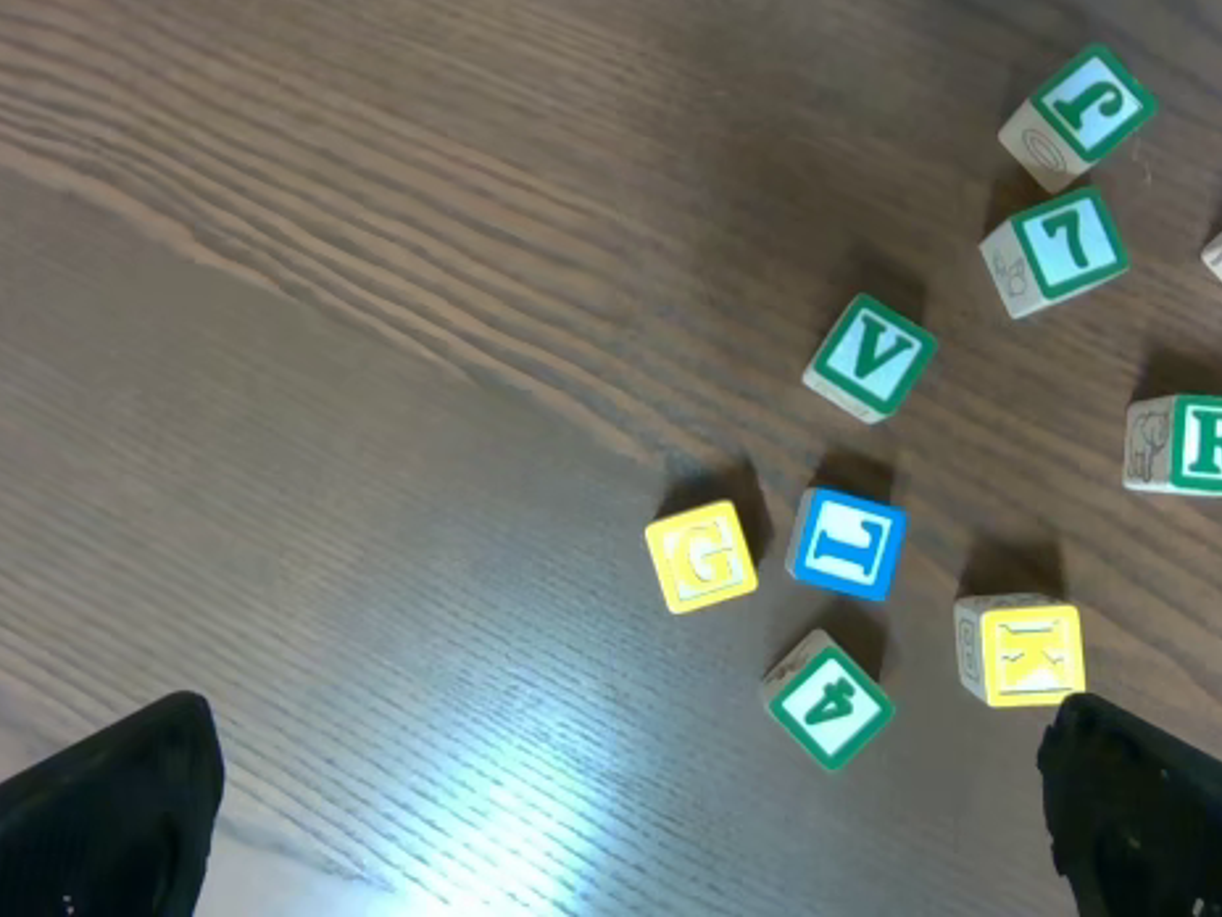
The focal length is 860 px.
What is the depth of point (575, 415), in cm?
31.2
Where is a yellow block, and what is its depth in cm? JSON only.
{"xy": [696, 538], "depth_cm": 27.6}
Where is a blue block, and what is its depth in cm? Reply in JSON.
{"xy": [846, 538], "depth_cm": 27.1}
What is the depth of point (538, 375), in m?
0.31
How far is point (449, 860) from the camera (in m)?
0.31
